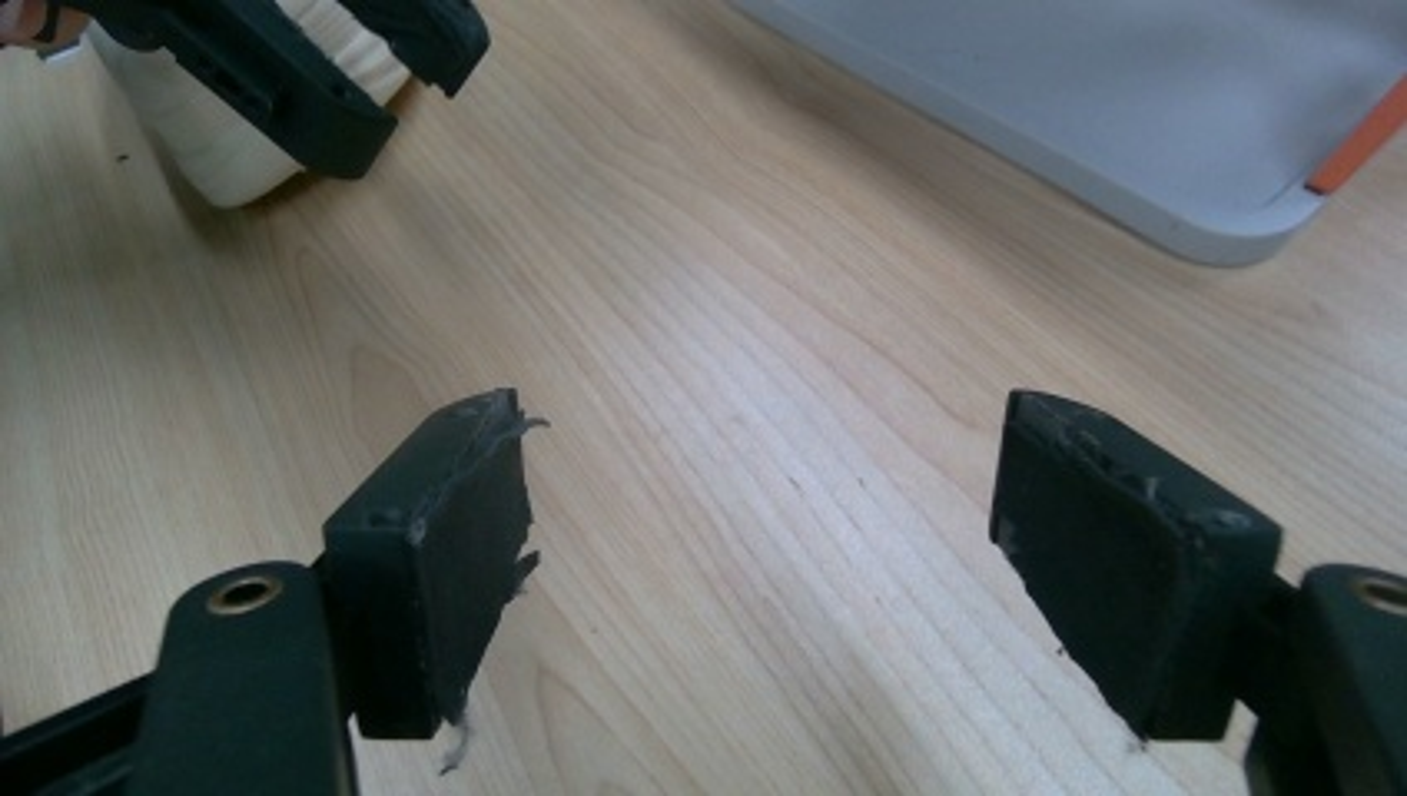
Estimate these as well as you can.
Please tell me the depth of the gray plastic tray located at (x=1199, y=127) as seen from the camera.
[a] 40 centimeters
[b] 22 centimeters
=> b
